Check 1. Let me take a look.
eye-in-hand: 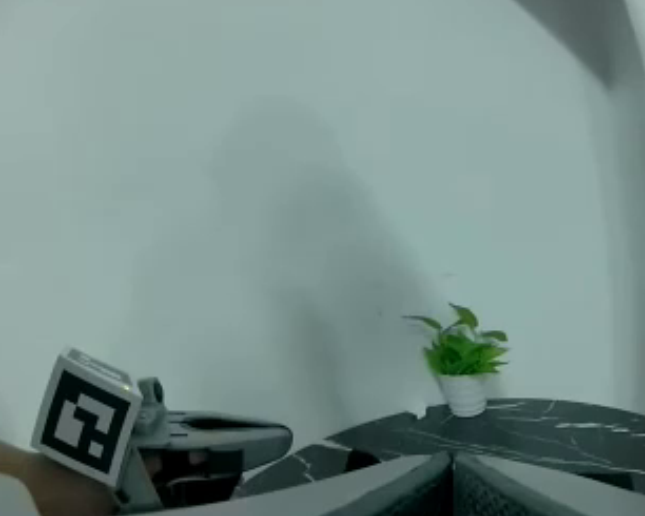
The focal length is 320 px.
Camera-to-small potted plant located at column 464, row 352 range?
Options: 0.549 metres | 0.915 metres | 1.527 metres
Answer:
0.549 metres
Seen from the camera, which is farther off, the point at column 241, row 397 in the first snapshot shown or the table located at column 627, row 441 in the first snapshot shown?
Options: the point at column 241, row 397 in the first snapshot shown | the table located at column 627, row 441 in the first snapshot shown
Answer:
the point at column 241, row 397 in the first snapshot shown
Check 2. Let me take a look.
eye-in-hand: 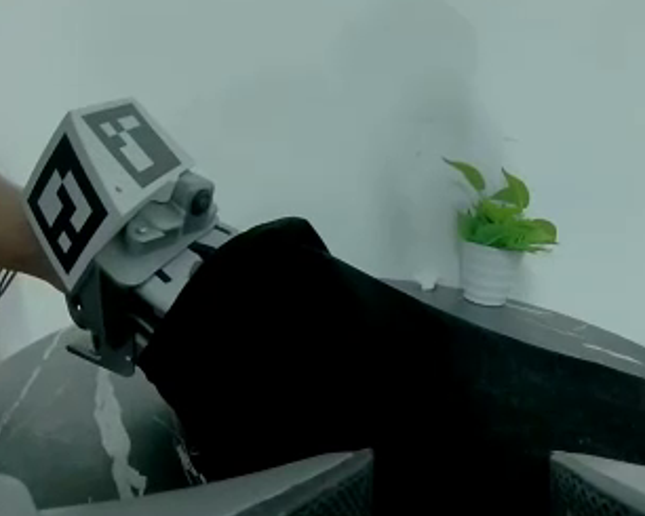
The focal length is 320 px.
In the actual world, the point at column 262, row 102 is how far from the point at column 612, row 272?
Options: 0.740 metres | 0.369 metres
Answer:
0.740 metres
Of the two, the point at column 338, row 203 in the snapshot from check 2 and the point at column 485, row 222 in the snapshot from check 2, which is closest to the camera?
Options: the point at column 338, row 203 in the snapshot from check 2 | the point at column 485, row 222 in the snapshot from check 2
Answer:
the point at column 485, row 222 in the snapshot from check 2
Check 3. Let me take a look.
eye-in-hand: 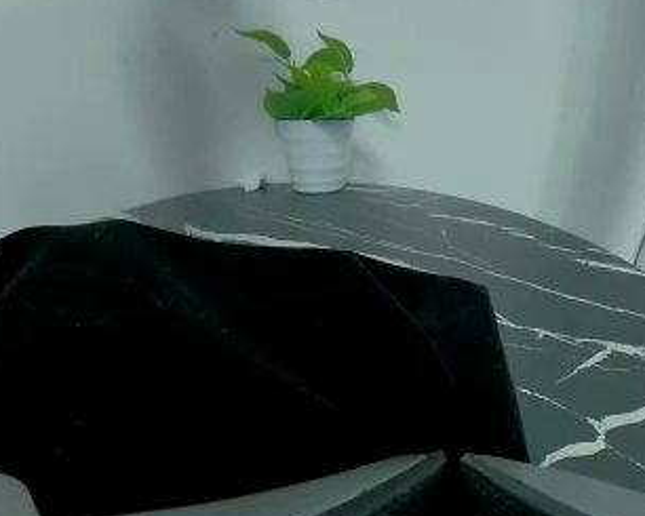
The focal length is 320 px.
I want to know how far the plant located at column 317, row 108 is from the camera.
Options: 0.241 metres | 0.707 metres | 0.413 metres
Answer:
0.413 metres
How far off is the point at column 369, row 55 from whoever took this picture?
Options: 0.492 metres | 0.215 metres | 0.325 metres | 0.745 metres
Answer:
0.492 metres
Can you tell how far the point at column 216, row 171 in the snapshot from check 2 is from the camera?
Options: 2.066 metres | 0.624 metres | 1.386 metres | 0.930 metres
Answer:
0.624 metres
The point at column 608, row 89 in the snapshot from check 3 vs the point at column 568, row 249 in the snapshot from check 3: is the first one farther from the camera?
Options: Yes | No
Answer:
Yes
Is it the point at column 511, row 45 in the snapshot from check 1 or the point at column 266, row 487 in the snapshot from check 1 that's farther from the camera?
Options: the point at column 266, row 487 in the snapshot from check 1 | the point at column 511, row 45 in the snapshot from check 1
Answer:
the point at column 511, row 45 in the snapshot from check 1
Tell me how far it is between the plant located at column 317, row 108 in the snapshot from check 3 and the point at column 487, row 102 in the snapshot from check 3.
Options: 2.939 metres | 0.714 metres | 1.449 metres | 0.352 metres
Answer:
0.352 metres
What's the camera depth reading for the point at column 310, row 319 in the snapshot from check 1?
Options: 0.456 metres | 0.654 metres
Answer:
0.654 metres
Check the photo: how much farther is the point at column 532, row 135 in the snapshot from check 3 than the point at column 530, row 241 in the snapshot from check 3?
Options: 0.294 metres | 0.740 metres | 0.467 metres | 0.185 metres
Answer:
0.294 metres
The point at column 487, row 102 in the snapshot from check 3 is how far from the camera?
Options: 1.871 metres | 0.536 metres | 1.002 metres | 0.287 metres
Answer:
0.536 metres
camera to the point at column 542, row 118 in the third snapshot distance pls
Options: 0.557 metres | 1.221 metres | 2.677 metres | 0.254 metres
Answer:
0.557 metres
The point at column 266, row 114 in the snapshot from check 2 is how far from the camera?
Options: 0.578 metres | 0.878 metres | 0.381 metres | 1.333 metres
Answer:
0.578 metres
